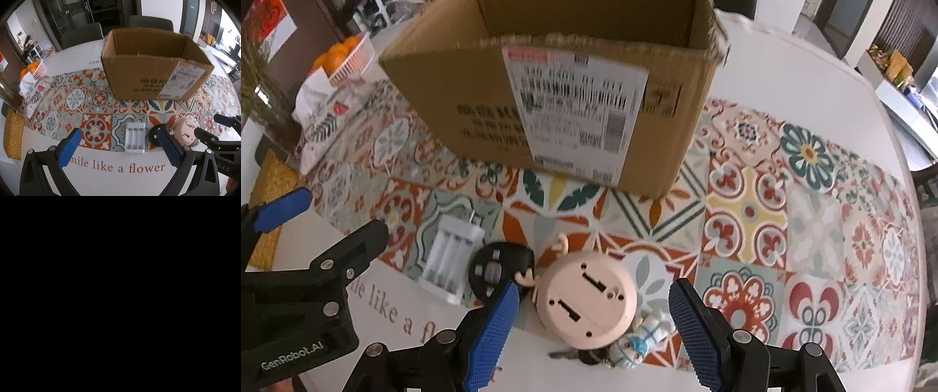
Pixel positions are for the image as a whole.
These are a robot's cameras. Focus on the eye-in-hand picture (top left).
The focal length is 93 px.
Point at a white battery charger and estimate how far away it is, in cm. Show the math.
Position in the image: (135, 137)
Edges: (125, 135), (145, 136)
Apparent size = sqrt((145 - 125)**2 + (136 - 135)**2) = 20 px
Physical size ~ 4.8 cm
Depth = focal length * physical size / apparent size = 93 * 4.8 / 20 = 22.3 cm
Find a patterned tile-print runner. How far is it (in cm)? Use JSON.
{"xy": [93, 97], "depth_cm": 28.6}
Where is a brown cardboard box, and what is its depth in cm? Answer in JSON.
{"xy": [151, 70], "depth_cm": 15.1}
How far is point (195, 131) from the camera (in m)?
0.112
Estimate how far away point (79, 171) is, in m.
0.187
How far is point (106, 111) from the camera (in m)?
0.260
